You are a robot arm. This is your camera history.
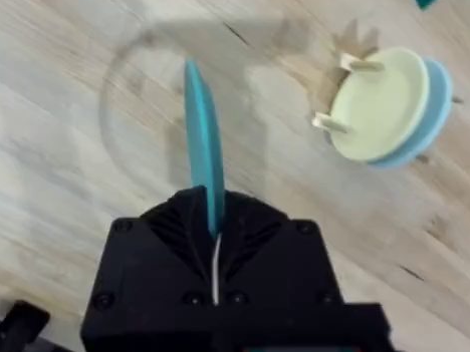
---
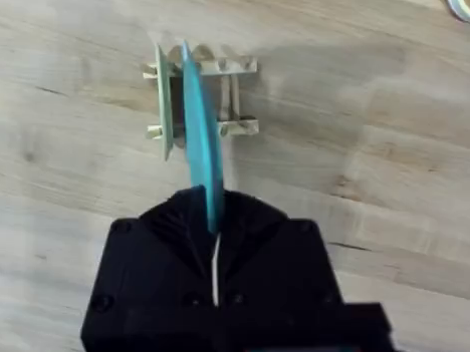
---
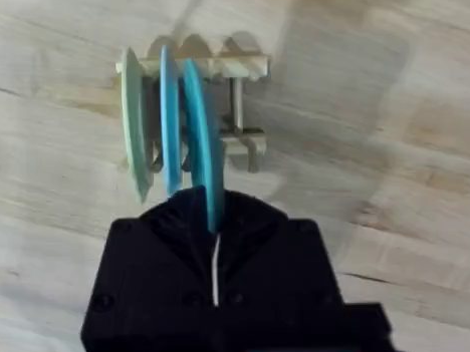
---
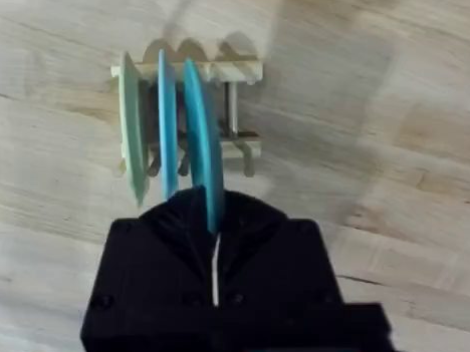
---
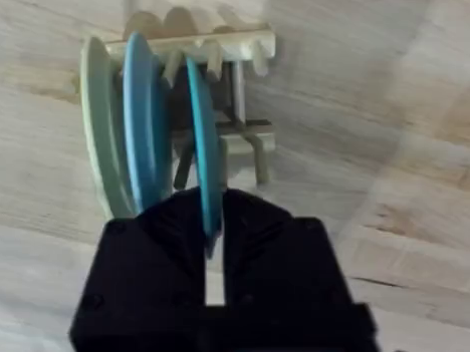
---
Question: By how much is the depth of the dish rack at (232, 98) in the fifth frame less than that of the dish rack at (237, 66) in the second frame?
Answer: 5.5 inches

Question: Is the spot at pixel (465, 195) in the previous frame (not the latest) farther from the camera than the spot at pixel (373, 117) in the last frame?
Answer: Yes

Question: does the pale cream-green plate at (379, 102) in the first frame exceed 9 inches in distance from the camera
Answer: Yes

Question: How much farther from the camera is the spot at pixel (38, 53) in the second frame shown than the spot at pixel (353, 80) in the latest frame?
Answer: 5.7 inches

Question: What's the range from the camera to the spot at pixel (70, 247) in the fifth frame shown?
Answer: Around 13.4 inches

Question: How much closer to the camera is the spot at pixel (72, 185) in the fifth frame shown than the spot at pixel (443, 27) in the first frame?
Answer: 4.7 inches

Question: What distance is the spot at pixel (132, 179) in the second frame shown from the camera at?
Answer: Around 17.3 inches

